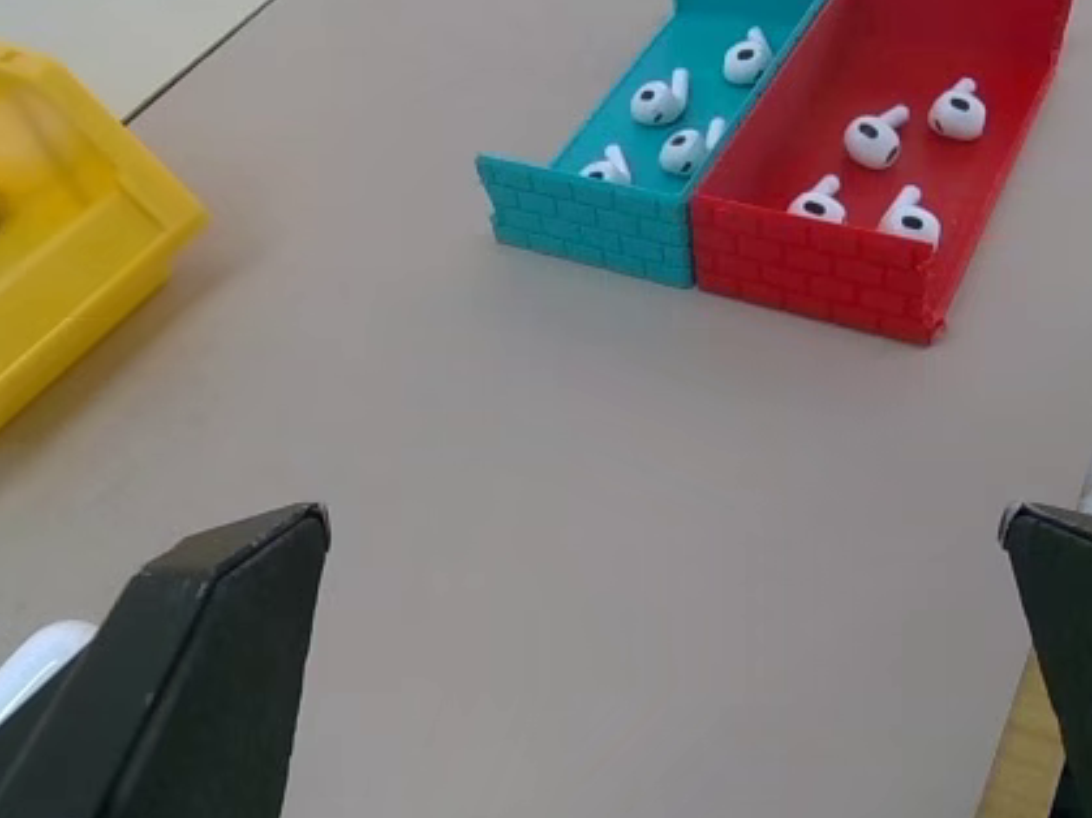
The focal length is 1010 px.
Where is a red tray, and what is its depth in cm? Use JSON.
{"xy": [913, 22], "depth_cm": 34.8}
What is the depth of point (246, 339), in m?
0.309
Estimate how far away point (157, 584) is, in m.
0.074
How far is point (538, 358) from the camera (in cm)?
28.5
